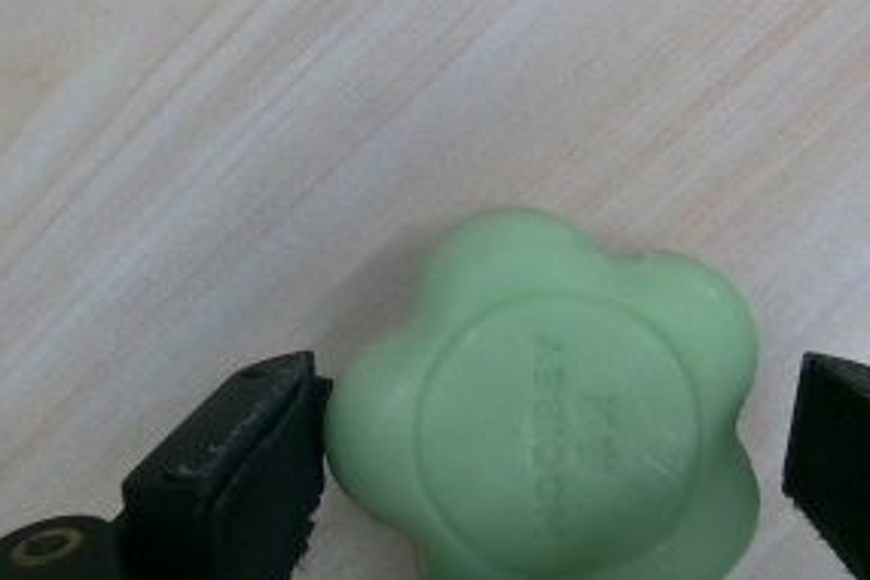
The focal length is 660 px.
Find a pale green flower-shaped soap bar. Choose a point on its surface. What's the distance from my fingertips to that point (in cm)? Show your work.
Where the fingertips would meet: at (557, 389), depth ~ 11.2 cm
Pale green flower-shaped soap bar: at (532, 419), depth ~ 9.0 cm
Ahead = object depth - fingertip depth = 9.0 - 11.2 = -2.2 cm
Right of the fingertips ~ -0.5 cm
Down from the fingertips ~ 0.3 cm
Straight-line distance = sqrt(ahead**2 + right**2 + down**2) = sqrt((-2.2)**2 + (-0.5)**2 + 0.3**2) = 2.3 cm
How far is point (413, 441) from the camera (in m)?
0.091
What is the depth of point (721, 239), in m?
0.125
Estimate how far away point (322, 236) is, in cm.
12.4
